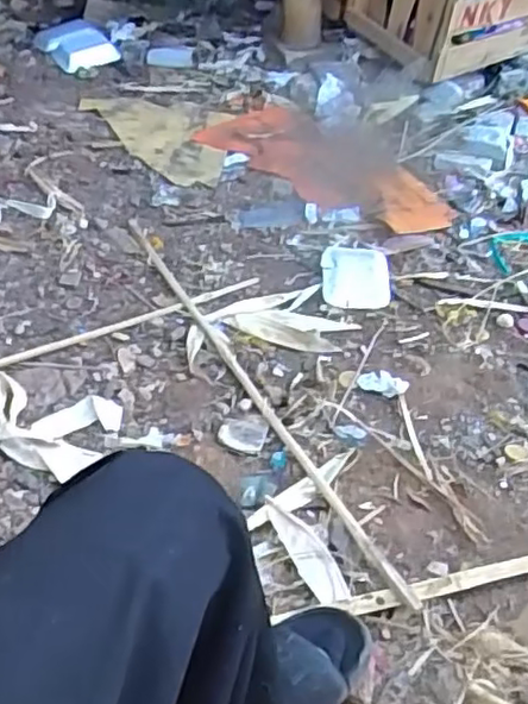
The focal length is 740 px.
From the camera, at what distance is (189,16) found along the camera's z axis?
2.184 m

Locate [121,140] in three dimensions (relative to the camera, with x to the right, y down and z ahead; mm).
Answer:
(-334, -498, 1757)

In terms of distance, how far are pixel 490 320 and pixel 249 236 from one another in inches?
20.33

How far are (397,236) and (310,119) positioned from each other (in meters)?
0.521

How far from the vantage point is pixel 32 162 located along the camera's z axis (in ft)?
5.423

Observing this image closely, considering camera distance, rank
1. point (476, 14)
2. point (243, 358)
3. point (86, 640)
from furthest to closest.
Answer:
1. point (476, 14)
2. point (243, 358)
3. point (86, 640)

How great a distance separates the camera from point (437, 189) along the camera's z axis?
5.285 feet

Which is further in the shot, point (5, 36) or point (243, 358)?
point (5, 36)

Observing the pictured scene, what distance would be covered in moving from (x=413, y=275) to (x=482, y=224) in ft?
0.863

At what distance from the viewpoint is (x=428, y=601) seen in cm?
89.2

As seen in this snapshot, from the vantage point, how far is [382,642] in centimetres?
86.0

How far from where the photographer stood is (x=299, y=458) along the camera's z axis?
1.055 metres

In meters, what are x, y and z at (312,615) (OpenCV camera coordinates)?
(0.053, 0.290, 0.813)

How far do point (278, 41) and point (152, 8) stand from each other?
1.477 ft

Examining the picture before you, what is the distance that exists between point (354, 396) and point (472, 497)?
0.242m

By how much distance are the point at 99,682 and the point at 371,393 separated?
842 mm

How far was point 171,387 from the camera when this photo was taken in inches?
46.05

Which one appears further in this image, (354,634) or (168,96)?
(168,96)

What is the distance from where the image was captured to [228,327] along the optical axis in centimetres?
126.8

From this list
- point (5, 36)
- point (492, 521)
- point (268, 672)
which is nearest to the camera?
point (268, 672)

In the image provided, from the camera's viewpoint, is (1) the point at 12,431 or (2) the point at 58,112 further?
(2) the point at 58,112

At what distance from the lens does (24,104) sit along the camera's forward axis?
184.4 centimetres

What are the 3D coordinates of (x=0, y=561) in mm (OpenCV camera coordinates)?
(-133, 106, 381)
